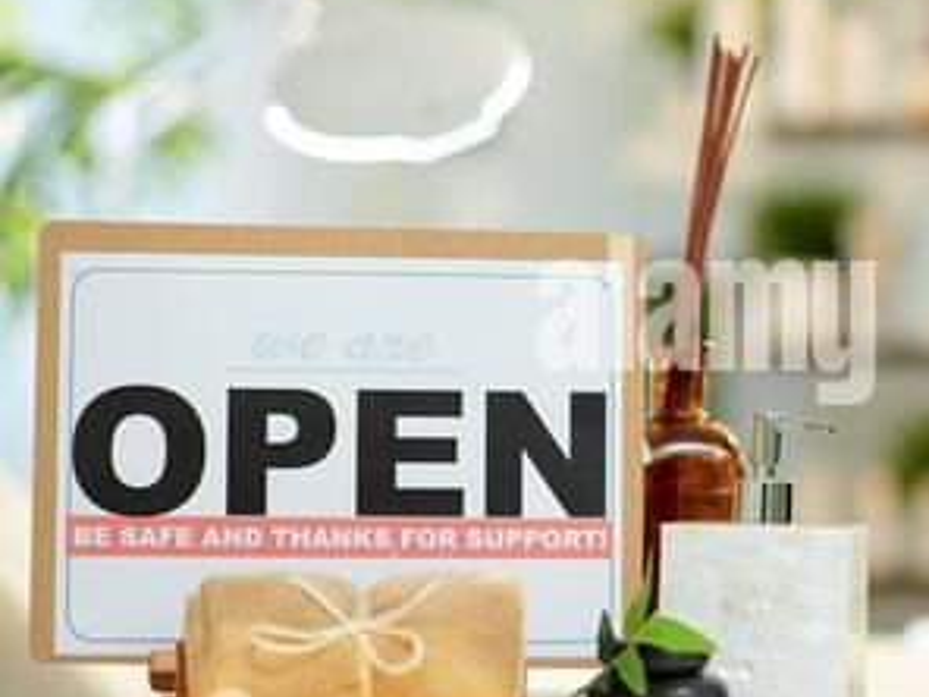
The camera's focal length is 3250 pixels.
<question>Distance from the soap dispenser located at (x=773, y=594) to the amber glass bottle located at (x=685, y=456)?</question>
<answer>I'd say 4 inches.</answer>
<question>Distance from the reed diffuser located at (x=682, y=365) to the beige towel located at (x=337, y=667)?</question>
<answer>I'd say 10 inches.</answer>
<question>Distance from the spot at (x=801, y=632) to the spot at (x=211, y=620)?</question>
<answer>I'd say 12 inches.</answer>
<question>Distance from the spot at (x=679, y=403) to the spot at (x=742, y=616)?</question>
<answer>I'd say 5 inches.</answer>
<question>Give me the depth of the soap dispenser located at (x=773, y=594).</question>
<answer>It's roughly 65 inches from the lens.</answer>
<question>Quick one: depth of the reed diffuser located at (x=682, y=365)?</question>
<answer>68 inches, roughly.</answer>
